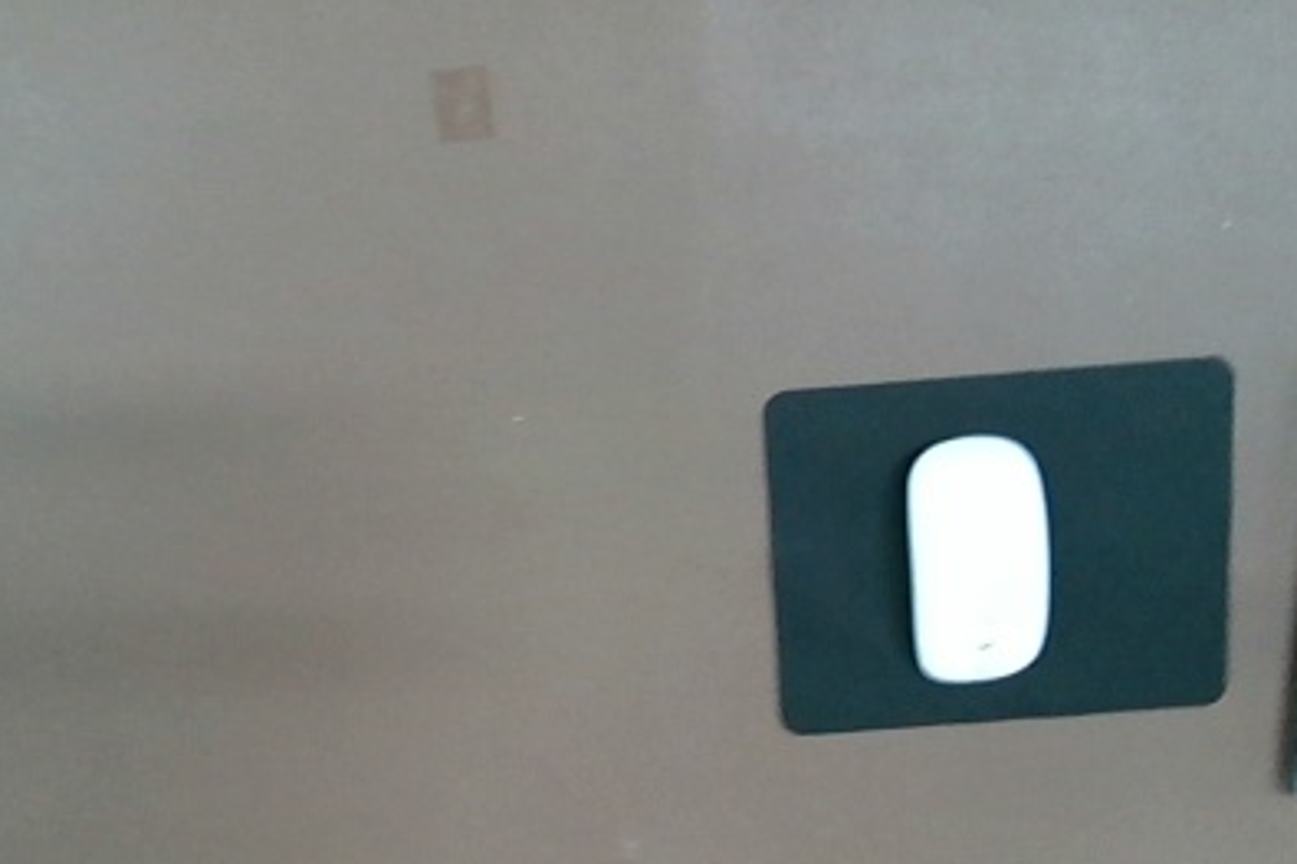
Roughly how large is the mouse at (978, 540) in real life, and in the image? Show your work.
True size ≈ 11.4 cm
Edges: (978, 435), (978, 681)
Size in pixels = 681 - 435 = 246 px
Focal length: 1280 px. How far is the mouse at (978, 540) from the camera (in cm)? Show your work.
Distance from the camera = focal length · true size / size in pixels = 1280 · 11.4 / 246 = 59.3 cm
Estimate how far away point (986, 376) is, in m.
0.558
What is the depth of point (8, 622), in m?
0.600
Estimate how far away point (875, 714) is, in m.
0.597
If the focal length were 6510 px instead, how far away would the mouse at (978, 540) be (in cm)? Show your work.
Distance from the camera = focal length · true size / size in pixels = 6510 · 11.4 / 246 = 301.7 cm
